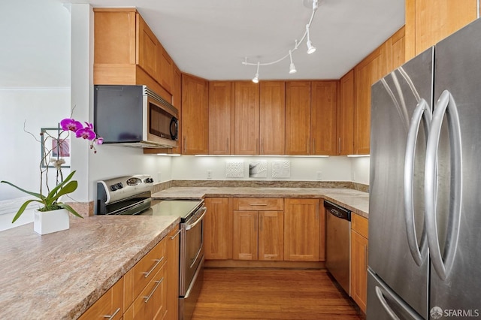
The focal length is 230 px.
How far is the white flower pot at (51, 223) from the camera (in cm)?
122.4
